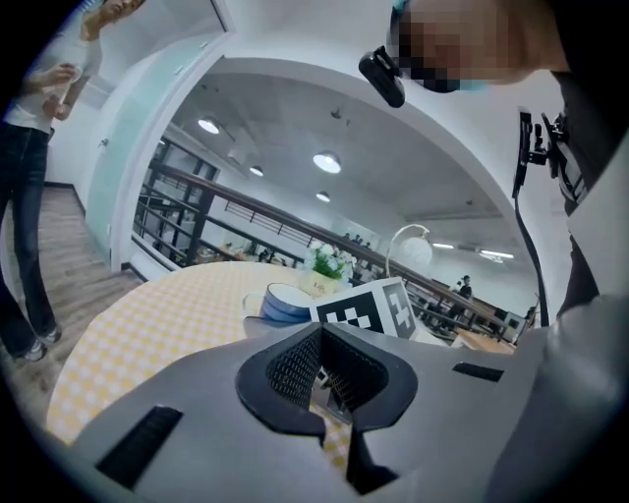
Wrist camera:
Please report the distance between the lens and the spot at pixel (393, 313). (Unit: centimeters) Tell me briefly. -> Close to 9.9 centimeters.
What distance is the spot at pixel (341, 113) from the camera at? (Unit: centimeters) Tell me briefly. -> Estimated at 201.6 centimeters.
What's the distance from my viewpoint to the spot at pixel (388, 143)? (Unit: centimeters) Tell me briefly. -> Roughly 239.0 centimeters.
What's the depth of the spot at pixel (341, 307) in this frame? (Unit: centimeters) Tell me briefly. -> Estimated at 11.3 centimeters.
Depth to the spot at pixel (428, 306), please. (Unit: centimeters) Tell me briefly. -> 307.6 centimeters, roughly.
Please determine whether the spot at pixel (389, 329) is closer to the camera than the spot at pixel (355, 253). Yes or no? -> yes
